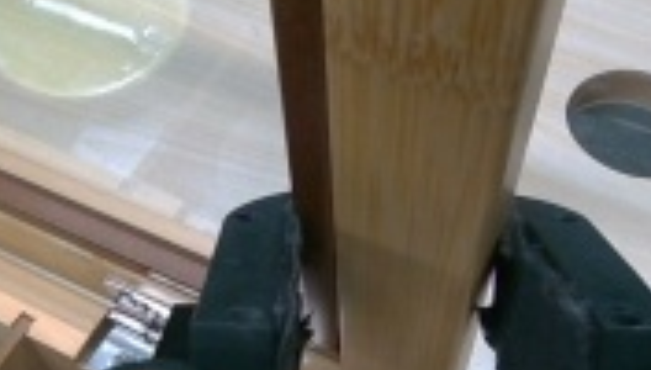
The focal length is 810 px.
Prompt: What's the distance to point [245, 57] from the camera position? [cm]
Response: around 30cm

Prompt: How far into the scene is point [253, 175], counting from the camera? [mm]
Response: around 268mm

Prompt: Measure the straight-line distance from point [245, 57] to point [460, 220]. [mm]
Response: around 231mm

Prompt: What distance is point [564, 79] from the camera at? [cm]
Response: around 29cm

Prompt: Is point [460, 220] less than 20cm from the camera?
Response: yep

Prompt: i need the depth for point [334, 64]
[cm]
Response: around 7cm

